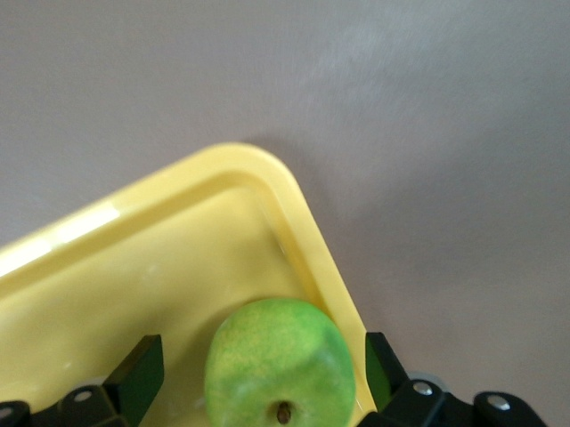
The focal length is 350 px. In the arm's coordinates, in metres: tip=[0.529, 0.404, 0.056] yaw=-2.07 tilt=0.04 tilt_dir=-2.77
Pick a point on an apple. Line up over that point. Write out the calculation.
Apple: pixel (277, 362)
Spot straight below the gripper: (264, 338)
Error right in the picture ~ 0.006 m
Error up in the picture ~ -0.007 m
Picture right, in the arm's axes = (cos(yaw), sin(yaw)) = (cos(-2.07), sin(-2.07)) = (-0.479, -0.878)
Picture up, in the arm's axes = (-sin(yaw), cos(yaw)) = (0.878, -0.479)
Move = error right * picture right + error up * picture up = 0.006 * (-0.479, -0.878) + (-0.007) * (0.878, -0.479) = (-0.009, -0.002) m
Goal = tip + move = (0.529, 0.404) + (-0.009, -0.002) = (0.520, 0.402) m
Length of the move = sqrt((-0.009)**2 + (-0.002)**2) = 0.009 m
Lined up already (within 0.02 m)? 0.009 < 0.02, so yes
